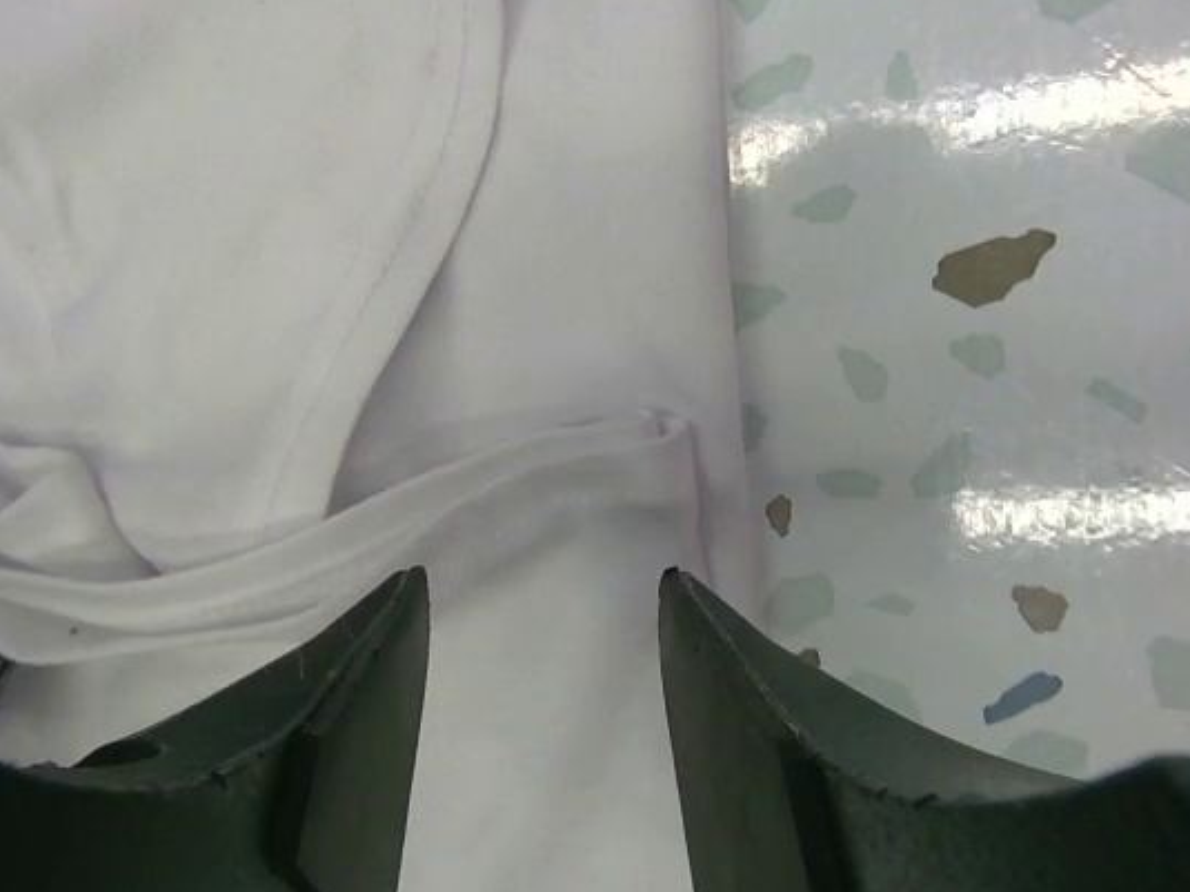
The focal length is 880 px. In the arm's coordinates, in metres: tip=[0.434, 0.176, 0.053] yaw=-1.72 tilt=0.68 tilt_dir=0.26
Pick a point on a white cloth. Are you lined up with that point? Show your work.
White cloth: pixel (110, 172)
Spot straight below the gripper: (597, 530)
Offset right in the image ≈ -0.108 m
Offset up in the image ≈ 0.074 m
Image right, in the arm's axes = (cos(yaw), sin(yaw)) = (cos(-1.72), sin(-1.72)) = (-0.149, -0.989)
Image up, in the arm's axes = (-sin(yaw), cos(yaw)) = (0.989, -0.149)
Move = offset right × image right + offset up × image up = -0.108 × (-0.149, -0.989) + 0.074 × (0.989, -0.149) = (0.089, 0.096) m
Goal = tip + move = (0.434, 0.176) + (0.089, 0.096) = (0.523, 0.272) m
Distance to move = √(0.089² + 0.096²) = 0.131 m
Lined up (within 0.02 m)? 0.131 ≥ 0.02, so no
